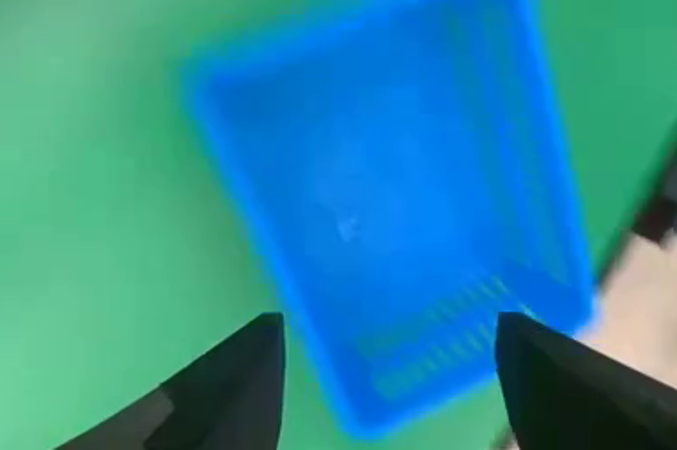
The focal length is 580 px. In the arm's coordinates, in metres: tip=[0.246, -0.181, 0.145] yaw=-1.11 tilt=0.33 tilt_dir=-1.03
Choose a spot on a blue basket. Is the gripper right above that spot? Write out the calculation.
Blue basket: pixel (378, 112)
Going straight down, the gripper lands at: (251, 180)
Gap right in the picture ≈ 0.055 m
Gap up in the picture ≈ 0.026 m
Picture right, in the arm's axes = (cos(yaw), sin(yaw)) = (cos(-1.11), sin(-1.11)) = (0.445, -0.896)
Picture up, in the arm's axes = (-sin(yaw), cos(yaw)) = (0.896, 0.445)
Move = gap right × picture right + gap up × picture up = 0.055 × (0.445, -0.896) + 0.026 × (0.896, 0.445) = (0.048, -0.038) m
Goal = tip + move = (0.246, -0.181) + (0.048, -0.038) = (0.294, -0.219) m
Length of the move = √(0.048² + (-0.038)²) = 0.061 m
Lined up (within 0.02 m)? 0.061 ≥ 0.02, so no
